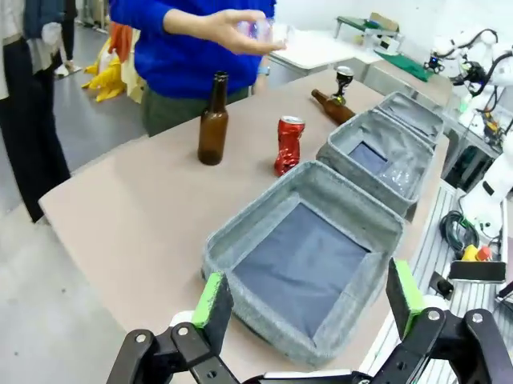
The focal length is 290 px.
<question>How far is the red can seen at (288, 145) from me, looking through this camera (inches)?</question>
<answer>~22 inches</answer>
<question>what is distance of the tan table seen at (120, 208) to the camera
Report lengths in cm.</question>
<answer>~48 centimetres</answer>
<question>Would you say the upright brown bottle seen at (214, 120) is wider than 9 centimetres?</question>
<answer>No</answer>
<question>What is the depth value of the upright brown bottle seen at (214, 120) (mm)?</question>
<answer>~517 millimetres</answer>
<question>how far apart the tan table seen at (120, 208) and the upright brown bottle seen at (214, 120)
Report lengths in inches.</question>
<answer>~9 inches</answer>
